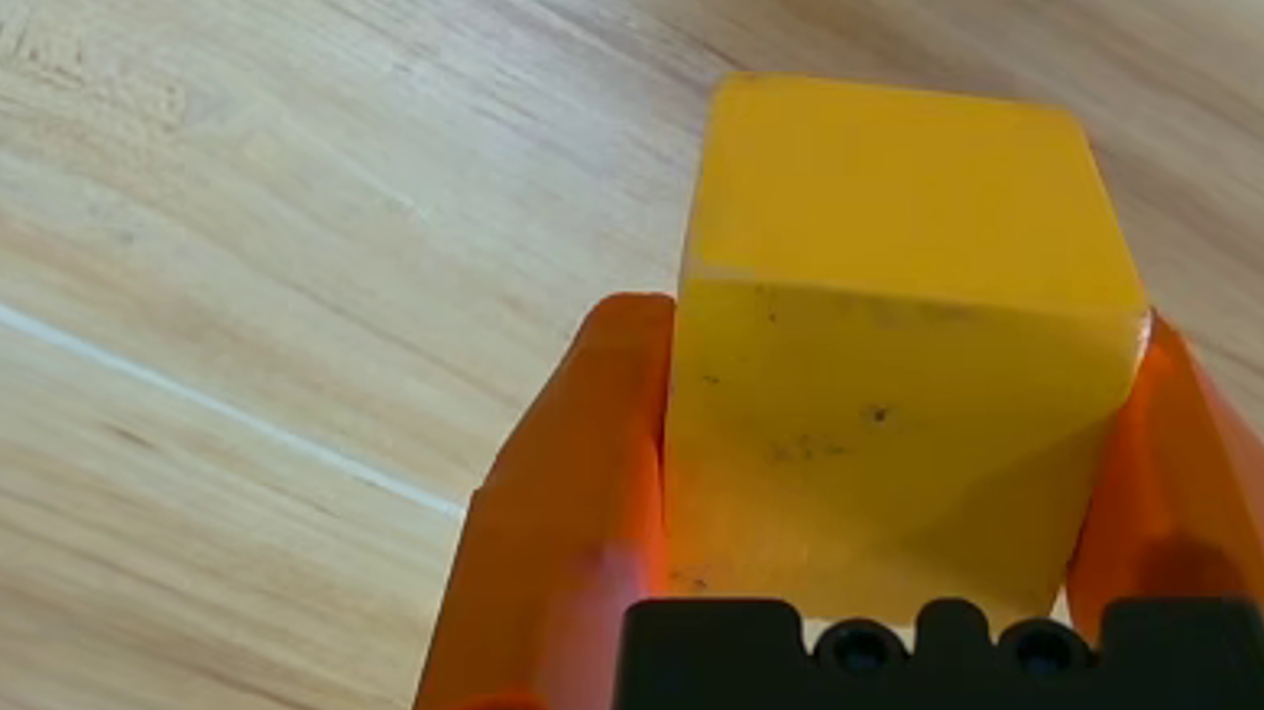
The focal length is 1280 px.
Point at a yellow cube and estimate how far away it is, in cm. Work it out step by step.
Pixel: (912, 299)
Opposite edges: (678, 331), (1128, 385)
Span in pixels = sqrt((1128 - 678)**2 + (385 - 331)**2) = 453 px
Physical span ~ 4.4 cm
Distance = focal length * physical span / span in pixels = 1280 * 4.4 / 453 = 12.4 cm
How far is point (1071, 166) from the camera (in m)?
0.14
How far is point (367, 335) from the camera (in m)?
0.23
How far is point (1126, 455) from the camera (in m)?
0.12
